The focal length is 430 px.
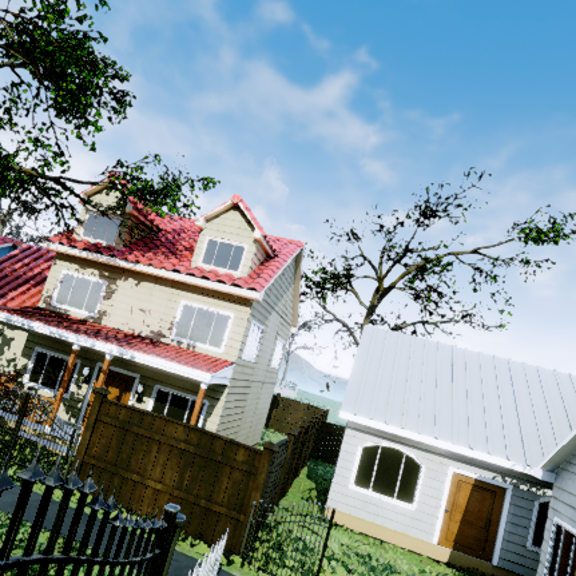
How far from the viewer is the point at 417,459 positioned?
1275 centimetres

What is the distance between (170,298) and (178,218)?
622cm

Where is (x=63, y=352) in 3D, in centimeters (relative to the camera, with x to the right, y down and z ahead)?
(-814, 234, 1499)

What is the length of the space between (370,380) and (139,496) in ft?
26.2

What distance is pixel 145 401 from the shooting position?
14085 mm

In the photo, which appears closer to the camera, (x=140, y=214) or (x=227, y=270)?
(x=227, y=270)

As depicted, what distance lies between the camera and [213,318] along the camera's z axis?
1445cm

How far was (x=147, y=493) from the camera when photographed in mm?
9500

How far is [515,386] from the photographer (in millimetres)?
14544

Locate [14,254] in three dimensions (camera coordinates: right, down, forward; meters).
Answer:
(-13.07, -1.56, 19.88)

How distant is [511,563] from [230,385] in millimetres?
9492

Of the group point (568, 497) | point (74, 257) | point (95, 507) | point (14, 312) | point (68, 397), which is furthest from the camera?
point (74, 257)

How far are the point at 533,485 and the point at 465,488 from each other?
1811 mm

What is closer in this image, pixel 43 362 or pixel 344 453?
pixel 344 453

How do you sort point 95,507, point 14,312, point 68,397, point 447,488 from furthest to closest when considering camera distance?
point 68,397, point 14,312, point 447,488, point 95,507

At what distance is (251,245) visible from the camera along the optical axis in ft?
48.5

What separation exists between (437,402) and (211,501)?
7825 millimetres

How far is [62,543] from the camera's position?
24.7 ft

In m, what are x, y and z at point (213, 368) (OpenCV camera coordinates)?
(-2.25, 2.41, 12.52)

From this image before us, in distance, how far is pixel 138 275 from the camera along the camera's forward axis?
1522 centimetres

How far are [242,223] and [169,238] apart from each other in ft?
12.7

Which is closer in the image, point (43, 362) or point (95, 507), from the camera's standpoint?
point (95, 507)

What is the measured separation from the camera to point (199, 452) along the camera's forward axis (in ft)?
31.2
